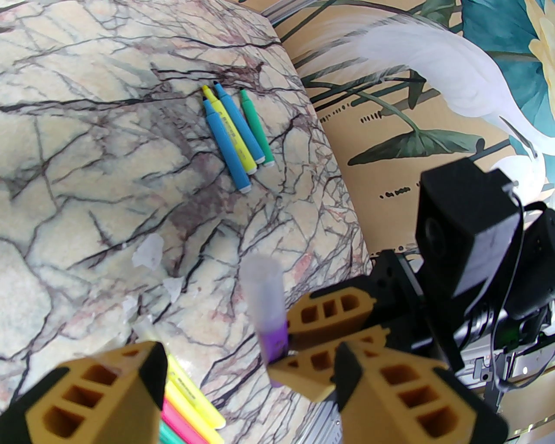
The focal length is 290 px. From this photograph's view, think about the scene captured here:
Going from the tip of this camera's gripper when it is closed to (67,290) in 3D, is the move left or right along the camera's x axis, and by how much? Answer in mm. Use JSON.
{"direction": "left", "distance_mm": 121}

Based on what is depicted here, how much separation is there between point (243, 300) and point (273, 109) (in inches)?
12.27

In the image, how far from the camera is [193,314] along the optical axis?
0.794 feet

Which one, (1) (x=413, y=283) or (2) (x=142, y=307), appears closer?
(1) (x=413, y=283)

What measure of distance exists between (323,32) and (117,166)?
2.019ft

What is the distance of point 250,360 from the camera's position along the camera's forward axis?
0.279 meters

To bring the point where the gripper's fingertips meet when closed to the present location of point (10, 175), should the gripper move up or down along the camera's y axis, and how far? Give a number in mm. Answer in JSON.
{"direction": "up", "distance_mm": 72}

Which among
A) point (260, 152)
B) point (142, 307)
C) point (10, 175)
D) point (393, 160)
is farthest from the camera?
point (393, 160)

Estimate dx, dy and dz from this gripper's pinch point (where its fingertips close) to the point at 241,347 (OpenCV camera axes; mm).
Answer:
(-5, 92, 183)

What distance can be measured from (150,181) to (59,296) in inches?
4.99

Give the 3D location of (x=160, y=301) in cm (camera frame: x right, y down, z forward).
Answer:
(-7.4, 7.2, 22.0)

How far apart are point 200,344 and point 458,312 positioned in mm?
210

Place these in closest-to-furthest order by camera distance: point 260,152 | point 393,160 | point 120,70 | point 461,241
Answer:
point 461,241
point 120,70
point 260,152
point 393,160

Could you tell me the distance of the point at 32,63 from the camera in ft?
0.528

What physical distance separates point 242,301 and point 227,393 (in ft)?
0.330

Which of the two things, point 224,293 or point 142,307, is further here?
point 224,293

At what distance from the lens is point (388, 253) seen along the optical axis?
169 millimetres

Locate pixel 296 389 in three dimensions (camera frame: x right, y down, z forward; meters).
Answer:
(0.024, 0.096, 0.134)

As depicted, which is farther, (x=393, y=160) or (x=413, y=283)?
(x=393, y=160)

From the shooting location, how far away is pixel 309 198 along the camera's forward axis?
0.470 metres

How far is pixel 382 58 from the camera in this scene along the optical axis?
0.543 meters

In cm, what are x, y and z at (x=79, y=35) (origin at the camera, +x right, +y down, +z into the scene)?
(-17.0, -17.5, 20.0)

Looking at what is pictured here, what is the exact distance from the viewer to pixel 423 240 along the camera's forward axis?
117 mm

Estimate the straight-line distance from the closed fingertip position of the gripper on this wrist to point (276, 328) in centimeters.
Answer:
2.8

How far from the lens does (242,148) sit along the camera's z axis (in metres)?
0.337

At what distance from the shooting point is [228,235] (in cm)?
30.3

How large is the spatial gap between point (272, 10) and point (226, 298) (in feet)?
2.228
